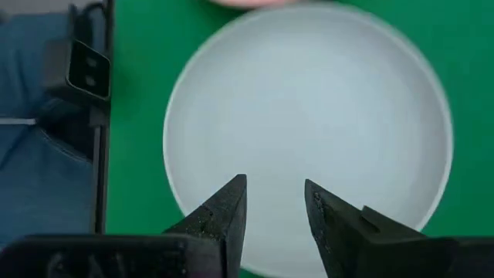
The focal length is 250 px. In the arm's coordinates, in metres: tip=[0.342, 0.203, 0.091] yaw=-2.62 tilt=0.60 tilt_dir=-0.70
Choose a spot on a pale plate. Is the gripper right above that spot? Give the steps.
Pale plate: at (309, 132)
Going straight down, the gripper lands at: (286, 186)
Offset right in the picture ≈ 0.018 m
Offset up in the picture ≈ 0.039 m
Picture right, in the arm's axes = (cos(yaw), sin(yaw)) = (cos(-2.62), sin(-2.62)) = (-0.867, -0.498)
Picture up, in the arm's axes = (-sin(yaw), cos(yaw)) = (0.498, -0.867)
Move = offset right · picture right + offset up · picture up = 0.018 · (-0.867, -0.498) + 0.039 · (0.498, -0.867) = (0.004, -0.043) m
New position = tip + move = (0.342, 0.203) + (0.004, -0.043) = (0.346, 0.160) m
Distance to move = √(0.004² + (-0.043)²) = 0.043 m
Lined up (within 0.02 m)? 0.043 ≥ 0.02, so no
